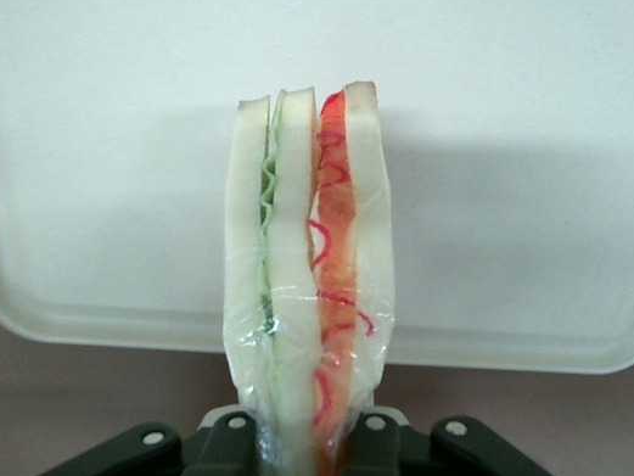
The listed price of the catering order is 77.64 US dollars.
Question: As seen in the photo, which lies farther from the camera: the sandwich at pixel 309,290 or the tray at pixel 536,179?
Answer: the tray

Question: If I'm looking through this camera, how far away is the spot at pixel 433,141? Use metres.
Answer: 0.233 meters

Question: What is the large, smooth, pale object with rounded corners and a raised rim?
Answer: A white tray

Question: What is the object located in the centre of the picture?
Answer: It is a sandwich in clear plastic wrapping.

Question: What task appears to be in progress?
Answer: Picking or placing a wrapped food item

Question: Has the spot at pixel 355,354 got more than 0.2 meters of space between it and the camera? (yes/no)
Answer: no

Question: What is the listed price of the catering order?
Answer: 77.64 US dollars

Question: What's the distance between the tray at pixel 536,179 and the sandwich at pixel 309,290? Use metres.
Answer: 0.174 meters

